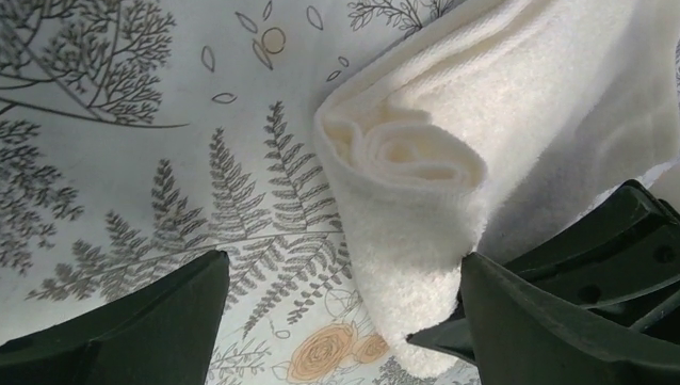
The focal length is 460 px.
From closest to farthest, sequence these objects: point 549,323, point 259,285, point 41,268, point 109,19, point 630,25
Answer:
point 549,323 < point 109,19 < point 41,268 < point 259,285 < point 630,25

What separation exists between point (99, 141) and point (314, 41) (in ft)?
0.21

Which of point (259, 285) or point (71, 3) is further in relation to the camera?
point (259, 285)

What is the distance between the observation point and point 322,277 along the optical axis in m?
0.20

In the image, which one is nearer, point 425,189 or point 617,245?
point 425,189

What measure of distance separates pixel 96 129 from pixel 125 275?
5.0 cm

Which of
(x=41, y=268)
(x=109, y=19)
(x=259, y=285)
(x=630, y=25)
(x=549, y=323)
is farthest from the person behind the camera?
(x=630, y=25)

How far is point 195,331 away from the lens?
0.12 metres

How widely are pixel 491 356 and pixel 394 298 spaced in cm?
7.7

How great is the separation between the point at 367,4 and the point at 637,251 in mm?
150

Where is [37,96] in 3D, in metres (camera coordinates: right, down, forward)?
(-0.069, -0.022, 0.106)

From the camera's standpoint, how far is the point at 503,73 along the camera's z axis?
0.579ft

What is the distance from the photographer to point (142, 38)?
4.40 inches

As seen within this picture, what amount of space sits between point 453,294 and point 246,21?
13.6cm

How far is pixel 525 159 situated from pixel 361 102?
100 millimetres

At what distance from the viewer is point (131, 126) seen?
0.12 metres

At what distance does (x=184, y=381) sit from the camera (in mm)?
111

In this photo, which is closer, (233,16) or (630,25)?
(233,16)

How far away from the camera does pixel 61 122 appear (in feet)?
0.36

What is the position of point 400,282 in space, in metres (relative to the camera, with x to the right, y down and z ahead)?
(0.024, 0.036, 0.183)

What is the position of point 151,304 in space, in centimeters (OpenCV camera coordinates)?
(-4.0, 2.4, 9.7)

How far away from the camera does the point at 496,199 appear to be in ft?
0.71

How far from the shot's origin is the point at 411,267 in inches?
6.96
